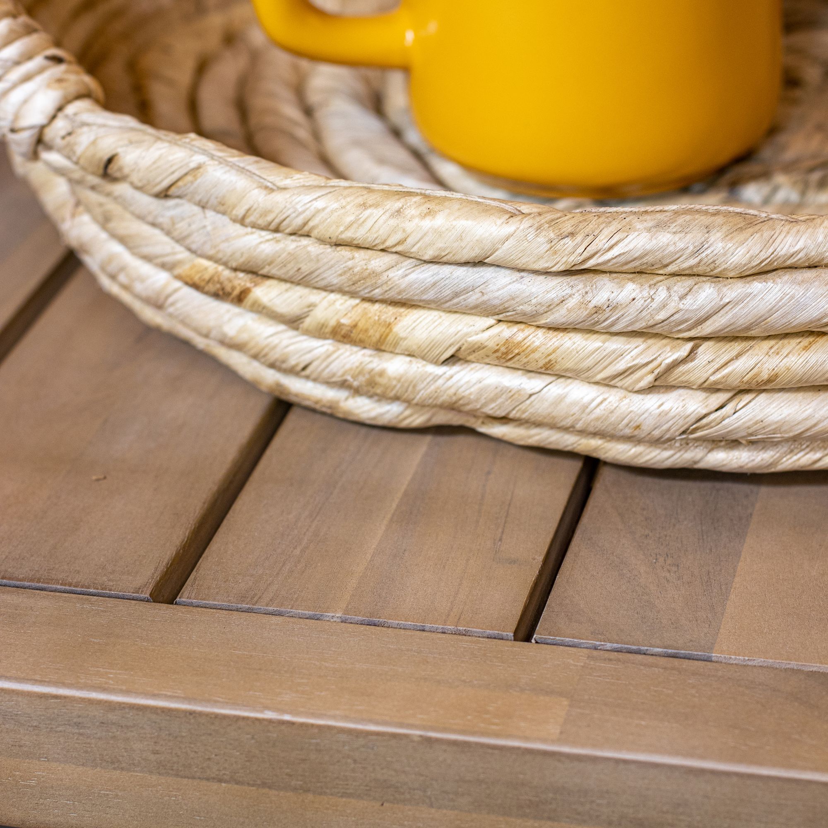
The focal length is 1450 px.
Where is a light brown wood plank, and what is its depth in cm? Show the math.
Pixel: (387, 528)
Edges: (208, 548), (563, 511)
Size in pixels = √((563 - 208)² + (548 - 511)²) = 357 px
Real size ≈ 7.3 cm
Depth = focal length · real size / size in pixels = 1450 · 7.3 / 357 = 29.6 cm
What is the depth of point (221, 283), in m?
0.315
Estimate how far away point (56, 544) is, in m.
0.299
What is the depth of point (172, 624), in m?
0.280
